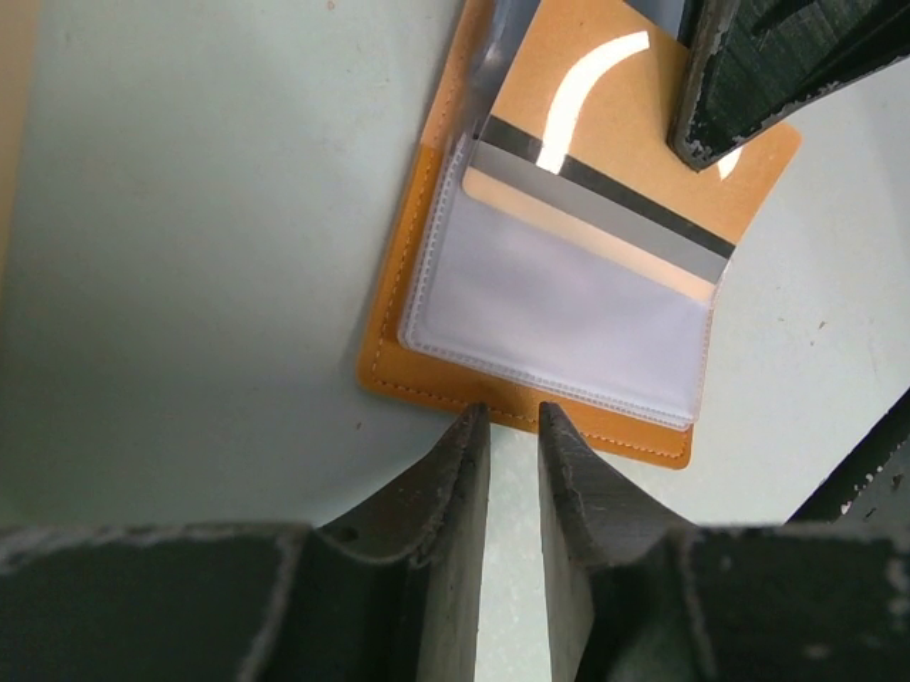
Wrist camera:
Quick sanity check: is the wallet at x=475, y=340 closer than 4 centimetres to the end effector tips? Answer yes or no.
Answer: yes
